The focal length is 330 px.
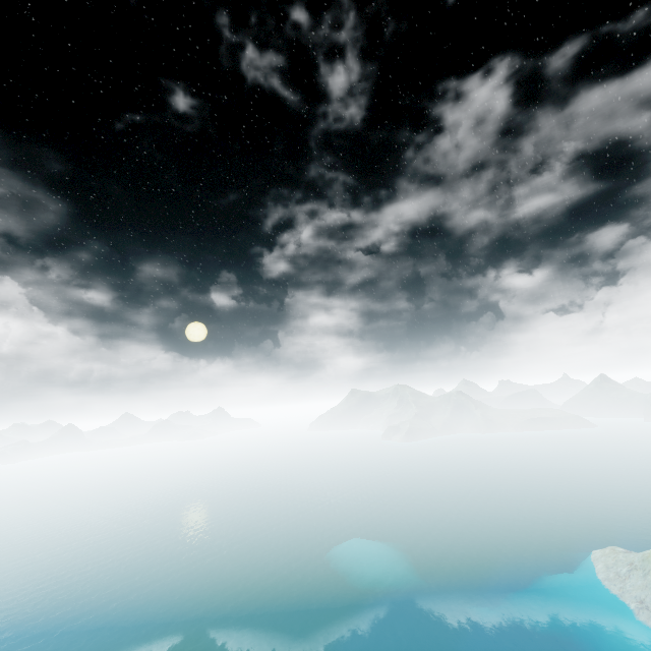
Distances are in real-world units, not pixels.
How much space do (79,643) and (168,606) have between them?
1682cm

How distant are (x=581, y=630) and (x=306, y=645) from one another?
48.3 metres

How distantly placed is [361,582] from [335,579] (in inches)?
343

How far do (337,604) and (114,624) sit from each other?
4910 centimetres

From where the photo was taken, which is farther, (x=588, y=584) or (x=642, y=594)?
(x=588, y=584)

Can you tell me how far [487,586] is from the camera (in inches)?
2857

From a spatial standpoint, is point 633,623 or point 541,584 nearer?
point 633,623

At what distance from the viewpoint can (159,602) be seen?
261 ft

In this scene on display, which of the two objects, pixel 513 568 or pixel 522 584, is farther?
pixel 513 568

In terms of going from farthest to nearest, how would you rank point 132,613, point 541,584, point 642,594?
point 132,613 → point 541,584 → point 642,594

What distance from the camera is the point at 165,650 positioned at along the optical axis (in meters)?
62.9

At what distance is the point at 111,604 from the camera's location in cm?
7962

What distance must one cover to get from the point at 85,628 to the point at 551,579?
99.6m

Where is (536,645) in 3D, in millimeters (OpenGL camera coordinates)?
(35076, -53164, -54094)

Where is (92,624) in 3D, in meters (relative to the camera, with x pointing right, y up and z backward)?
(-51.73, -66.15, -72.12)

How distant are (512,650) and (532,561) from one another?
3106 centimetres

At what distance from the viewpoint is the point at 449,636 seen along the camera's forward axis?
196ft

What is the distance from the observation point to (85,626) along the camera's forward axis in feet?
235

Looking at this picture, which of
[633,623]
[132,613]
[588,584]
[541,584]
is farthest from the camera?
[132,613]

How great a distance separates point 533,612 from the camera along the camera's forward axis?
193 feet

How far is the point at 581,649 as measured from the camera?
51.2 m

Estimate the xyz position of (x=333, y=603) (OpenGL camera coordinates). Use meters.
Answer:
(1.73, -63.14, -73.88)

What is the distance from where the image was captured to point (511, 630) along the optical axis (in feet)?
188
